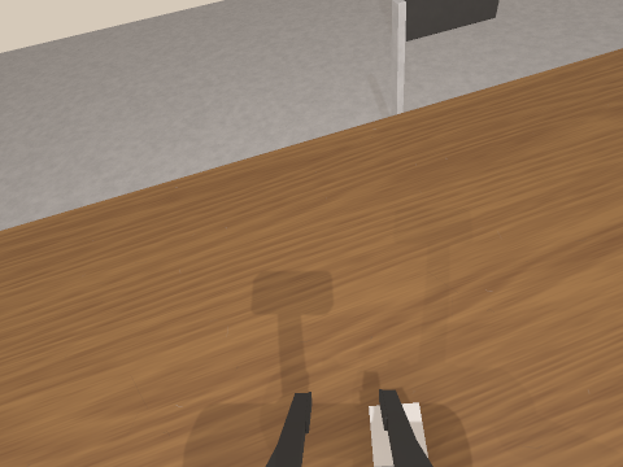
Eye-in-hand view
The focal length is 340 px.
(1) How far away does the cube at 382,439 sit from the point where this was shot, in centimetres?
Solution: Approximately 15.5 cm.
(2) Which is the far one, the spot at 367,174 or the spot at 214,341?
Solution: The spot at 367,174.
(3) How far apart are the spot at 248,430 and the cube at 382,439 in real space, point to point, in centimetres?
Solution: Approximately 7.9 cm.
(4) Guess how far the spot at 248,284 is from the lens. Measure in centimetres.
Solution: Approximately 25.4 cm.
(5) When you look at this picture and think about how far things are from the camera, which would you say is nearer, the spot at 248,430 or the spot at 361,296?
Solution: The spot at 248,430.
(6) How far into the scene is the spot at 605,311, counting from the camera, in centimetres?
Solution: Approximately 19.1 cm.
